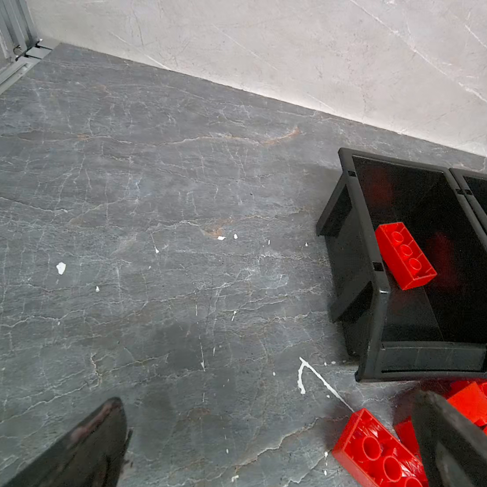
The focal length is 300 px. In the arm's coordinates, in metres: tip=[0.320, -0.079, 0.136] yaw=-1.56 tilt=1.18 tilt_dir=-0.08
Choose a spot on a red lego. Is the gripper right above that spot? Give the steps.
Red lego: pixel (404, 259)
Where the gripper would land: (228, 471)
Error right in the picture ~ 0.151 m
Error up in the picture ~ 0.153 m
Picture right, in the arm's axes = (cos(yaw), sin(yaw)) = (cos(-1.56), sin(-1.56)) = (0.011, -1.000)
Picture up, in the arm's axes = (-sin(yaw), cos(yaw)) = (1.000, 0.011)
Move = error right * picture right + error up * picture up = 0.151 * (0.011, -1.000) + 0.153 * (1.000, 0.011) = (0.155, -0.149) m
Goal = tip + move = (0.320, -0.079) + (0.155, -0.149) = (0.475, -0.228) m
Length of the move = sqrt(0.155**2 + (-0.149)**2) = 0.215 m
Lined up (within 0.02 m)? 0.215 >= 0.02, so no
